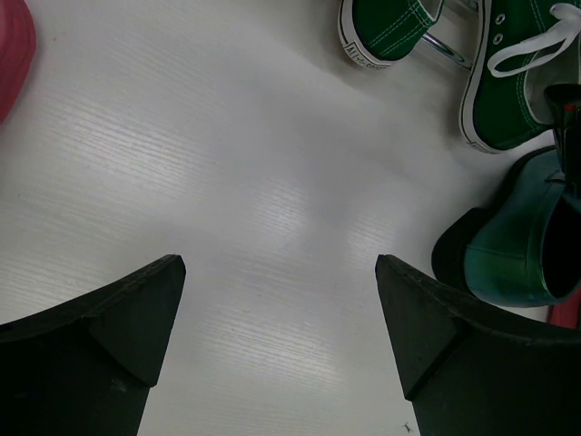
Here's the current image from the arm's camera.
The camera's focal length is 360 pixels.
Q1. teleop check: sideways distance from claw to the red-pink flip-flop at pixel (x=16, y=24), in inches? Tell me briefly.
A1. Approximately 6.5 inches to the left.

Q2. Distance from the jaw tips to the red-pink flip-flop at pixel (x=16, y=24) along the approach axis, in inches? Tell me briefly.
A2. Around 6.0 inches forward.

